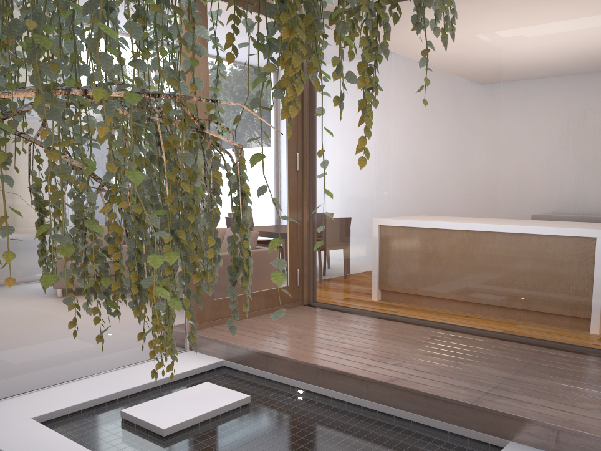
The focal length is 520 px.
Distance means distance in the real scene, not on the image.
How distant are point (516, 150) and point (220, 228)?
2.25 metres

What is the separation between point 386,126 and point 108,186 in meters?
2.91

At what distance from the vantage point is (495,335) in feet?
11.4

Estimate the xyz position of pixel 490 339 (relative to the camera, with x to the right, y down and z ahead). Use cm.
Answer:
(129, 79, 341)

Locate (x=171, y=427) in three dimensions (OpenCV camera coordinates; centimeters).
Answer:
(-60, 100, 280)

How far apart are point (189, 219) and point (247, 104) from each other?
3.29 metres

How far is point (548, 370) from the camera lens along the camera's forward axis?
2.74 metres

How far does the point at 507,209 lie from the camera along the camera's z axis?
3386 millimetres

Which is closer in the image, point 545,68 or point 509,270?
point 545,68

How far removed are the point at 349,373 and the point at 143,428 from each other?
41.5 inches

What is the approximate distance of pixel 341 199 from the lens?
4.51m

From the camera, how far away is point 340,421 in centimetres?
276

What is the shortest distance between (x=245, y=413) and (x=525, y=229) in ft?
6.69

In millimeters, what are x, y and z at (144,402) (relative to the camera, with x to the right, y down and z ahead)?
(-842, 1014, 3299)

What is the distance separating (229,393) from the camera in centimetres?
319

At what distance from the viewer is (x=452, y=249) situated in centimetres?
372

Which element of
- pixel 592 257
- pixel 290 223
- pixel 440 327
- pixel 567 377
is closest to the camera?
pixel 567 377

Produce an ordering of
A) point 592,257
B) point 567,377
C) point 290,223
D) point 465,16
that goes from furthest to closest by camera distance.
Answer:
1. point 290,223
2. point 465,16
3. point 592,257
4. point 567,377

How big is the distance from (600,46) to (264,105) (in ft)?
8.41

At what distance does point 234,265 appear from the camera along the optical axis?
133 centimetres

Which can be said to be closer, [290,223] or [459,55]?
[459,55]

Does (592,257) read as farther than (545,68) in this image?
No

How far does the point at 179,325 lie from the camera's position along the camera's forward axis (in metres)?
4.05
